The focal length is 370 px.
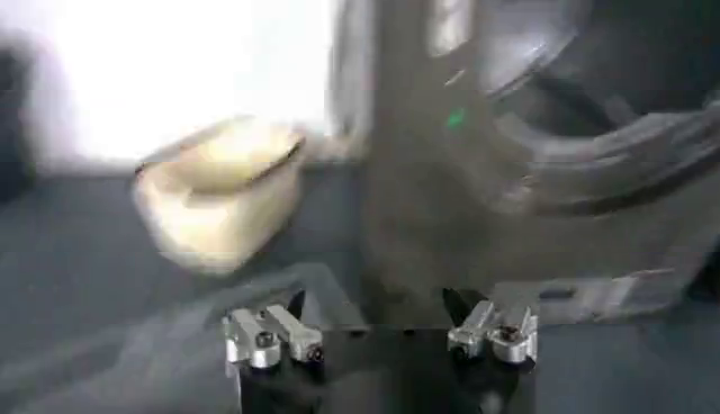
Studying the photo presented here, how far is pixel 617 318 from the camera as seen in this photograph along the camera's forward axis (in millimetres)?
776

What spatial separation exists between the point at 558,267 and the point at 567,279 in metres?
0.045

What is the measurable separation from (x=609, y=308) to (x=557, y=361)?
16.4 cm

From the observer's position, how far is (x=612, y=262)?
0.680 m

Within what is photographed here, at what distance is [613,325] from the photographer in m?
0.777

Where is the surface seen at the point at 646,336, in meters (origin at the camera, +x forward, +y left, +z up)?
(0.750, -0.581, -0.255)

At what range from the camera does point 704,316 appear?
0.797m

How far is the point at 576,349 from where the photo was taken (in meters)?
0.725

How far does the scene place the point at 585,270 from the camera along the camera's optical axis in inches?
26.95

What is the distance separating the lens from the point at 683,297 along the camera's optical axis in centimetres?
85.0

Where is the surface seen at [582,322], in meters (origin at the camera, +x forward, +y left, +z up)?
(0.758, -0.454, -0.227)

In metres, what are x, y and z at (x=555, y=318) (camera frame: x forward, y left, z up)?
(0.741, -0.389, -0.215)

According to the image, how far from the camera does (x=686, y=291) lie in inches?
33.87

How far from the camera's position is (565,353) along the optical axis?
28.26 inches
